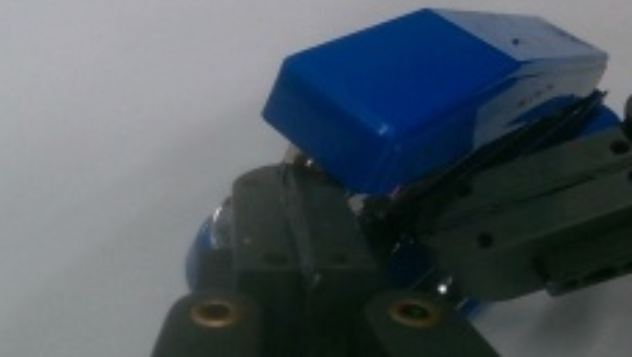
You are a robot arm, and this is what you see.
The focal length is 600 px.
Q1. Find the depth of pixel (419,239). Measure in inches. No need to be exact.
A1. Somewhere near 4 in.

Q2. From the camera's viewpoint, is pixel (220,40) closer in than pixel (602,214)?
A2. No.

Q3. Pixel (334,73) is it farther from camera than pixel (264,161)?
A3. No.

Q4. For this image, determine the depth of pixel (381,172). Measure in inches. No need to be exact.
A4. Somewhere near 4 in.

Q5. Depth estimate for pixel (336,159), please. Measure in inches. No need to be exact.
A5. Pixel (336,159) sits about 4 in away.

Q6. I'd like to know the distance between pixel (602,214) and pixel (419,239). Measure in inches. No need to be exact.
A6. Roughly 1 in.

